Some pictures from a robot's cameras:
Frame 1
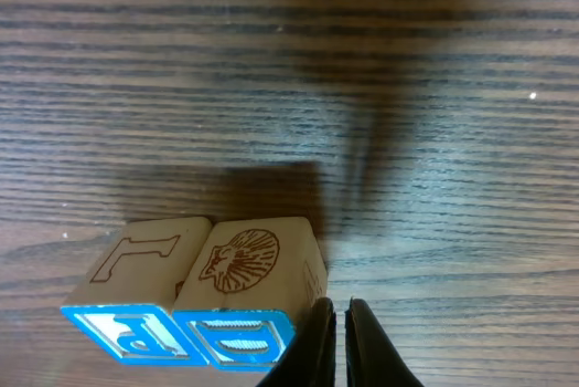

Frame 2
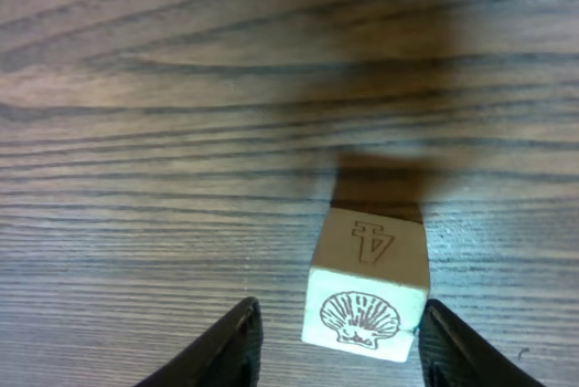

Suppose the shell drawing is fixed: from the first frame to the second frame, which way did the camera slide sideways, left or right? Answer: left
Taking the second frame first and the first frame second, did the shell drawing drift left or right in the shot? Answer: left
